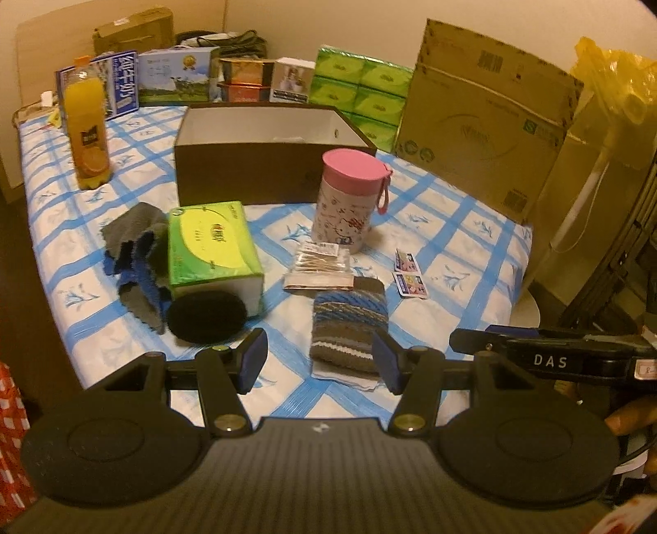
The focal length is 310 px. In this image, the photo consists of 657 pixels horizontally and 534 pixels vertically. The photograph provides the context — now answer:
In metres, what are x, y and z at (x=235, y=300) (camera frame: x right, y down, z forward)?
(-0.090, 0.043, 0.314)

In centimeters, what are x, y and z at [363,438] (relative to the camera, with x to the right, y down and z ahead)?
(0.9, 3.6, 5.4)

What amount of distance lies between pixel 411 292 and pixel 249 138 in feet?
1.658

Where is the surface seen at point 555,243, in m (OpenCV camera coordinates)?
(0.835, -0.058, 0.848)

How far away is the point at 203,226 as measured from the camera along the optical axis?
33.6 cm

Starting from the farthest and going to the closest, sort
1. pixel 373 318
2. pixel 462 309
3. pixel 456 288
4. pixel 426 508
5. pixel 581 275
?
1. pixel 581 275
2. pixel 456 288
3. pixel 462 309
4. pixel 373 318
5. pixel 426 508

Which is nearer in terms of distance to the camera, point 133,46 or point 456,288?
point 456,288

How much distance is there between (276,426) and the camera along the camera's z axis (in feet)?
0.187

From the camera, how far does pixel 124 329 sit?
1.006 ft

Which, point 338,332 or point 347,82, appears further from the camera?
point 347,82

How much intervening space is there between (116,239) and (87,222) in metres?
0.130

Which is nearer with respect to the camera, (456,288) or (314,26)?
(456,288)

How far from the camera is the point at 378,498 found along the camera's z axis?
1.49 inches

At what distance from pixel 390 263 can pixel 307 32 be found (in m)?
1.450

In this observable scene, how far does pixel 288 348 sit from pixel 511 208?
0.636m

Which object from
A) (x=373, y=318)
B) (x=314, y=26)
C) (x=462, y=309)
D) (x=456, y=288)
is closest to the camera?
(x=373, y=318)

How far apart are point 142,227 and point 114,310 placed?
116 mm

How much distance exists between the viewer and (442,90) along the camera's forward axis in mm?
614

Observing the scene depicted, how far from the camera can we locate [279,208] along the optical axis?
0.524m

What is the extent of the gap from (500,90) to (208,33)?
175.3 centimetres

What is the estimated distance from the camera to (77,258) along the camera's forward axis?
360mm

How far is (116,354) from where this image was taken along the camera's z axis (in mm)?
280

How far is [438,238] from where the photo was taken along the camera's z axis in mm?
542
